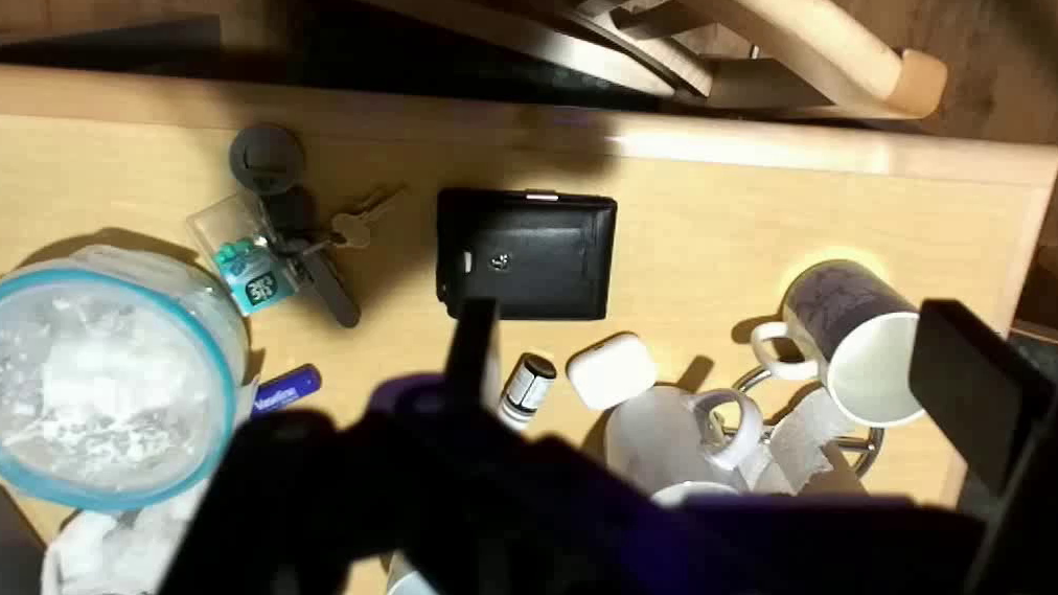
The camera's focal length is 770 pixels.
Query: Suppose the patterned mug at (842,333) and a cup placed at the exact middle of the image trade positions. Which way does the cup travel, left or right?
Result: right
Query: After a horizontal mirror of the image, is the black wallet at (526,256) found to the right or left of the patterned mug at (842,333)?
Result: right
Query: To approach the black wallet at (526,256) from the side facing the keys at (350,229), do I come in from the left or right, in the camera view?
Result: left
